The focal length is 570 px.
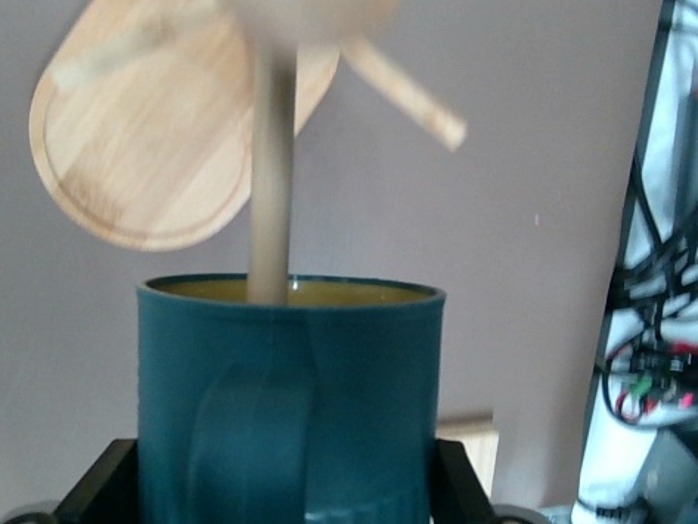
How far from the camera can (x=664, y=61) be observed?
0.389 metres

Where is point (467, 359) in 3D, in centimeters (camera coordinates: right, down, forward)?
(9.5, 7.9, 46.8)

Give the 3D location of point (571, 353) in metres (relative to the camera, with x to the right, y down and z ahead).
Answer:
(0.185, 0.076, 0.483)

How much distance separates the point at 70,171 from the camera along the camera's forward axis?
13.53 inches

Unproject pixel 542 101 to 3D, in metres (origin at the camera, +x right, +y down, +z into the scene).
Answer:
(0.128, -0.106, 0.384)

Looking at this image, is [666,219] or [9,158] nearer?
[9,158]

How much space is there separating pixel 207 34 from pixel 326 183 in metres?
0.119

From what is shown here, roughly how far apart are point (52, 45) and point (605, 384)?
1.622ft

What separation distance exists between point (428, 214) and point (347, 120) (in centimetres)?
9.0

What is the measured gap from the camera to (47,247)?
37.1 centimetres

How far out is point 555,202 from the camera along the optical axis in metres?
0.419

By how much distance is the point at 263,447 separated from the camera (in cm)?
8.9

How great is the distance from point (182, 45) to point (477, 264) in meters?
0.253

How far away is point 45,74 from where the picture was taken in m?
0.319

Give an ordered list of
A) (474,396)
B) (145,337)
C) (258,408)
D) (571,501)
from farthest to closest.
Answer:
1. (571,501)
2. (474,396)
3. (145,337)
4. (258,408)

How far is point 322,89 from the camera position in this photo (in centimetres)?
34.7

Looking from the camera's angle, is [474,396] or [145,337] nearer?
[145,337]

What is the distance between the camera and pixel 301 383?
0.325ft

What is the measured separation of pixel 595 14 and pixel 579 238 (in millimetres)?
156

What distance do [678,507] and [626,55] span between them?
15.88 inches

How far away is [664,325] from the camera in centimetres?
47.9

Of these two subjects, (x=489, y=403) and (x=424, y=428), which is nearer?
(x=424, y=428)

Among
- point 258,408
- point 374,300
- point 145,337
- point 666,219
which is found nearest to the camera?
point 258,408
